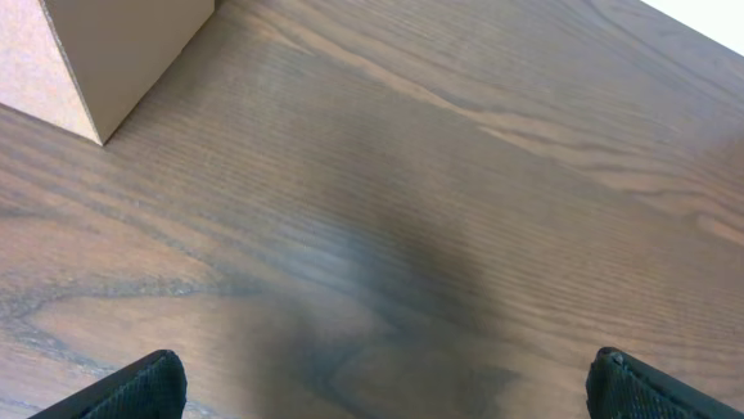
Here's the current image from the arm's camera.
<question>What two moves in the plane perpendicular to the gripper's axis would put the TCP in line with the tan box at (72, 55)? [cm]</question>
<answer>13.4 cm to the left, 6.5 cm up</answer>
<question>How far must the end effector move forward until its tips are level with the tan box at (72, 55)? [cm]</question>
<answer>about 12.0 cm</answer>
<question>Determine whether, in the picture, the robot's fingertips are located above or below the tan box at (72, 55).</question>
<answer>below</answer>
